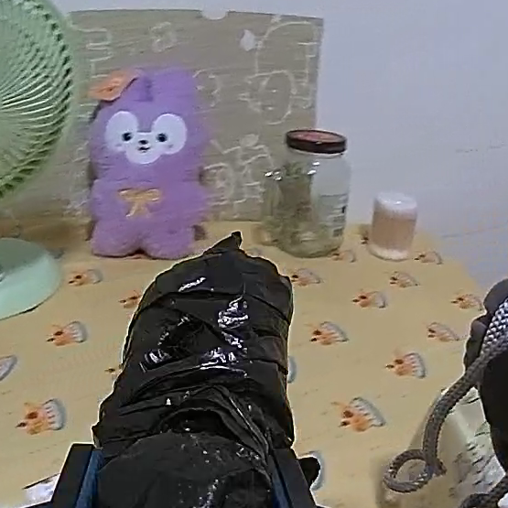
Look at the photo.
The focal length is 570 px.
### Answer false or true: the black plastic bag at pixel (x=203, y=362) would be the shorter one if set beside the purple plush.
True.

### If the gripper is at the image centre, which way, right or left, must it move in the image to reach the purple plush?
Left.

